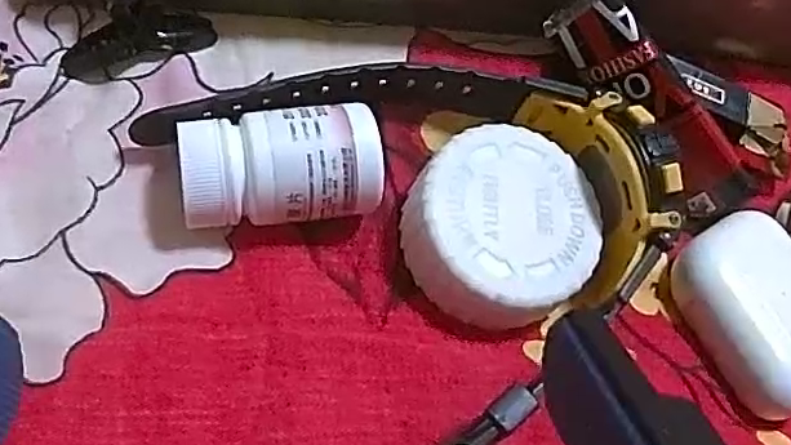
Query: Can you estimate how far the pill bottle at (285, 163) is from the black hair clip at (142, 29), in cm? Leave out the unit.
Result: 5.9
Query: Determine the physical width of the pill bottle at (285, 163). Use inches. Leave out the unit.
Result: 1.0
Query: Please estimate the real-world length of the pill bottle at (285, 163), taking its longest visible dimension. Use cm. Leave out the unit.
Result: 4.6
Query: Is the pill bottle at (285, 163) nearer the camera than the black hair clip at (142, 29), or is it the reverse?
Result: pill bottle
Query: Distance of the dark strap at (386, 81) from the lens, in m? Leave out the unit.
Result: 0.201
